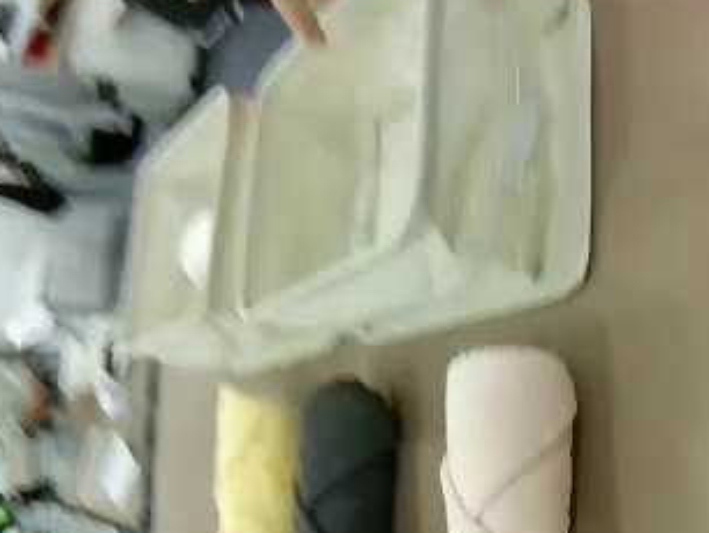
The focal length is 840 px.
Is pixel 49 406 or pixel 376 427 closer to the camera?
pixel 376 427

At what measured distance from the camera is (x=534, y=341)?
1.749 ft

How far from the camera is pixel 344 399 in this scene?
62.4 centimetres

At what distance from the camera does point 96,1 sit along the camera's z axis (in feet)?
14.001

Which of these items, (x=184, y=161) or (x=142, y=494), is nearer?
(x=184, y=161)

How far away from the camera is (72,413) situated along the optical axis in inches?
107.19

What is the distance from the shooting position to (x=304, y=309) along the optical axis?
59.9cm

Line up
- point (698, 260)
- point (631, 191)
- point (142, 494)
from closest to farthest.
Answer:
point (698, 260) → point (631, 191) → point (142, 494)

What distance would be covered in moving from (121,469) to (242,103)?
1.616 meters

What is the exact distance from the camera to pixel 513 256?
1.579 feet

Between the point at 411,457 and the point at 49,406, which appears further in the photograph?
the point at 49,406

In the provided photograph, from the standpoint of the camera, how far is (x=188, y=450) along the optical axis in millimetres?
1081

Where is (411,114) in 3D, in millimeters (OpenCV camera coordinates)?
(46, -131, 719)

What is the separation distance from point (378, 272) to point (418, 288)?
0.110ft

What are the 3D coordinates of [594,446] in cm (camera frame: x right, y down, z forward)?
(13.9, 10.5, 46.9)

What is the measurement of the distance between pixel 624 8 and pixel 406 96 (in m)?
0.235

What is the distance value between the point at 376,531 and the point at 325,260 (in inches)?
9.15

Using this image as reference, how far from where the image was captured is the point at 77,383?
2671 mm

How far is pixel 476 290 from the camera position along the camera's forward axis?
521mm

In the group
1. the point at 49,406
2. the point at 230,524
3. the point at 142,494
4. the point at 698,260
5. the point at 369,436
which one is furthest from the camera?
the point at 49,406

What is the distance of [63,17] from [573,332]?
4338mm

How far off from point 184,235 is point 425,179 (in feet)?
1.941

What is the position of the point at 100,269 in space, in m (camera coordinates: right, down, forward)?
(-1.616, -0.004, 5.193)
